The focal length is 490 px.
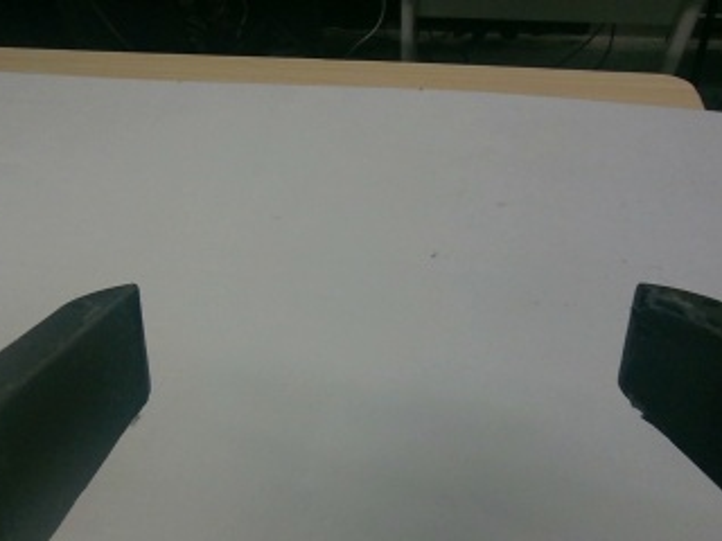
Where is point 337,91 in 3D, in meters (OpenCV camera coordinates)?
(-0.018, -0.133, 0.362)

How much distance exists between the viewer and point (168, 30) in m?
1.34

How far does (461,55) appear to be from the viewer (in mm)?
1662

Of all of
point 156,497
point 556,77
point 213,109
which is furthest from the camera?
point 556,77

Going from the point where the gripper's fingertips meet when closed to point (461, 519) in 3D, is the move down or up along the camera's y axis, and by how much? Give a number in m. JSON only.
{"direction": "down", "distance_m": 0.073}

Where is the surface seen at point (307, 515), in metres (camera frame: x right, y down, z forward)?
(-0.018, 0.081, 0.161)

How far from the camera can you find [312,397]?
190 mm

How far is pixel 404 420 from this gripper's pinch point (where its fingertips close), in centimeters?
8.6

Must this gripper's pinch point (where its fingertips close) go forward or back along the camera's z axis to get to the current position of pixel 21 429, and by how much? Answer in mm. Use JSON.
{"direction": "back", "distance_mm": 57}

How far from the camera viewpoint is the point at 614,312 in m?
0.21

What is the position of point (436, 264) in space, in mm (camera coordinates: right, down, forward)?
(35, -3, 235)

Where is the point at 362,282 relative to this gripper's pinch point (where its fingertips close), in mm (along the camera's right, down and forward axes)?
(-3, -1, 117)

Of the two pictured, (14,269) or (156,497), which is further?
(14,269)

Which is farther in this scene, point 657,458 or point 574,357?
point 574,357

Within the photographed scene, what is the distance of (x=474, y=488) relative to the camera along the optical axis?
165mm

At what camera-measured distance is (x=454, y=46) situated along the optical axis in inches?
67.26

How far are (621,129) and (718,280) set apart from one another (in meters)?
0.12

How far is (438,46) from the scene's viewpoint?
1.71 meters

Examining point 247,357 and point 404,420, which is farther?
point 247,357

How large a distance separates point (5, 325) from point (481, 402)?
218 millimetres

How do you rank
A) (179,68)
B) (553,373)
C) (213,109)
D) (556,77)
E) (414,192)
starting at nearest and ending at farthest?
(553,373) < (414,192) < (213,109) < (556,77) < (179,68)

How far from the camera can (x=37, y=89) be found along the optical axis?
40.6 centimetres

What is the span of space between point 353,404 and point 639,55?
1793 millimetres

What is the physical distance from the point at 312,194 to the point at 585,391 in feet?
0.55

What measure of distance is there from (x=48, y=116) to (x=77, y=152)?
2.99 inches

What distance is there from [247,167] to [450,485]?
21.7 centimetres

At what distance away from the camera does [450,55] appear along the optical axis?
1666 millimetres
